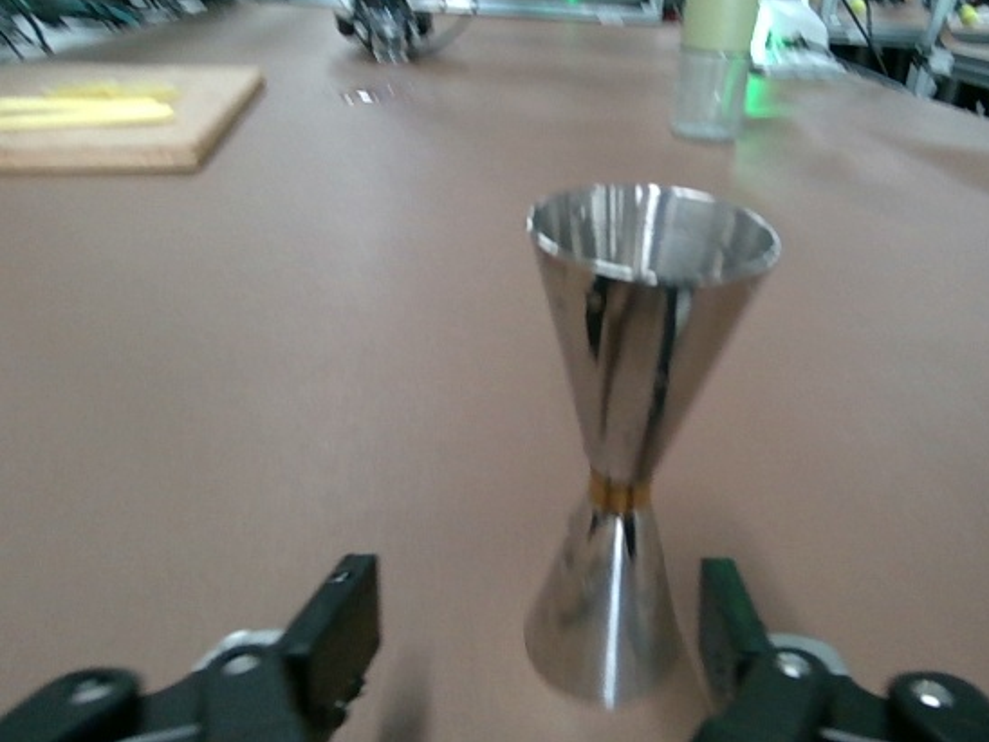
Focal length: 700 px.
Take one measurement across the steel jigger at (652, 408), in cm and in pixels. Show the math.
Actual span ≈ 12.3 cm
Opposite edges: (651, 692), (653, 185)
Span in the image = sqrt((653 - 651)^2 + (692 - 185)^2) = 507 px
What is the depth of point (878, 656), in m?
0.184
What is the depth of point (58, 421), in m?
0.247
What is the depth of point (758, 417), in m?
0.278
